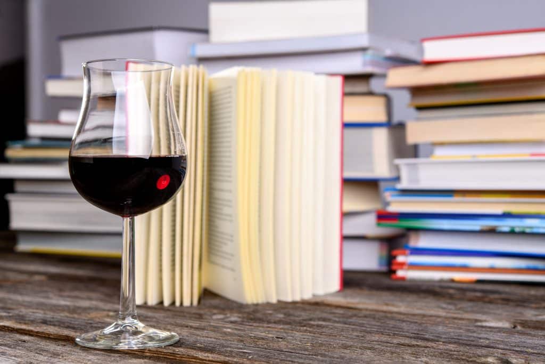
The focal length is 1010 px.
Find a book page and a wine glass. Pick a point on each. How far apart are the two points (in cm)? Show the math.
Book page: at (141, 225), depth ≈ 87.8 cm
Wine glass: at (128, 170), depth ≈ 72.8 cm
Offset in the image plane ≈ 4.7 cm
Depth offset = 87.8 - 72.8 = 15.0 cm
Total distance = sqrt(offset in the image plane^2 + depth offset^2) = sqrt(4.7^2 + 15.0^2) = 15.7 cm
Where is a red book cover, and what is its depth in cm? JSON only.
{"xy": [342, 169], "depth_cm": 92.0}
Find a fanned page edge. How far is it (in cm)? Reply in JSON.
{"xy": [179, 196], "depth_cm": 87.3}
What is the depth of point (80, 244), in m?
1.15
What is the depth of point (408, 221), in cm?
97.3
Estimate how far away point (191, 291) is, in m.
0.88
